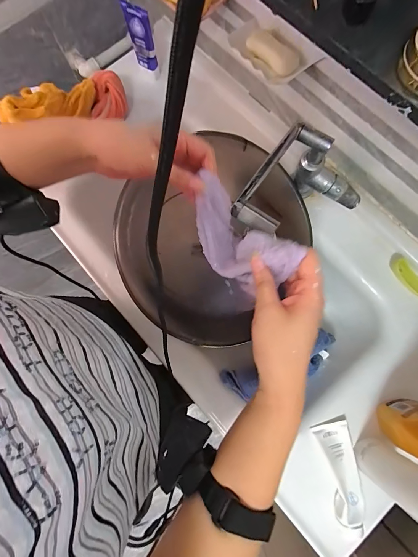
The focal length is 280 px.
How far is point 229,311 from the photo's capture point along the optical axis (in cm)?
60.6

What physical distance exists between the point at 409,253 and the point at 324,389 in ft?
0.986

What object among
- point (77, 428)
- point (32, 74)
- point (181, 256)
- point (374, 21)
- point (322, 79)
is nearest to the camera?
point (77, 428)

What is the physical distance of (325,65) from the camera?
1.457ft

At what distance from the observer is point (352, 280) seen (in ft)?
1.928

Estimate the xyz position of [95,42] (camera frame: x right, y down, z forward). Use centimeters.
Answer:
(-32.0, -66.5, 79.9)

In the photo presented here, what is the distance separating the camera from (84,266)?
1.823ft

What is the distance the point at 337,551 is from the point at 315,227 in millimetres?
554

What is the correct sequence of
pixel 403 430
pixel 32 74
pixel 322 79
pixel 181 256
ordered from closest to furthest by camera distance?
1. pixel 403 430
2. pixel 322 79
3. pixel 181 256
4. pixel 32 74

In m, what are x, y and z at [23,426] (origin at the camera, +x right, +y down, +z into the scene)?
(-0.118, 0.094, 0.180)

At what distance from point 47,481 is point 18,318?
120 millimetres

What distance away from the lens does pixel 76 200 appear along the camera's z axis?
641 mm

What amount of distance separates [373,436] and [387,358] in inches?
5.36

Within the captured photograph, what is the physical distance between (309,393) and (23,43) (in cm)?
101.2

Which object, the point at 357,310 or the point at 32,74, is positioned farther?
the point at 32,74

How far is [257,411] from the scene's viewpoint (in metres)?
0.239

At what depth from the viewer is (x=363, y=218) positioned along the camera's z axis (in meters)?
0.551

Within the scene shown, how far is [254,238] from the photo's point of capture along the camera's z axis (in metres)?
0.294

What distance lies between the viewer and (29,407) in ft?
0.620

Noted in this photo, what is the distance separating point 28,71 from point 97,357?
78.8 cm

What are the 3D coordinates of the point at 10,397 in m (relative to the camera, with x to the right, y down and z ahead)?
(-0.128, 0.077, 0.184)

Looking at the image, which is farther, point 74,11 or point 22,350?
point 74,11

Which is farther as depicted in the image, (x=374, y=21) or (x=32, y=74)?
(x=32, y=74)
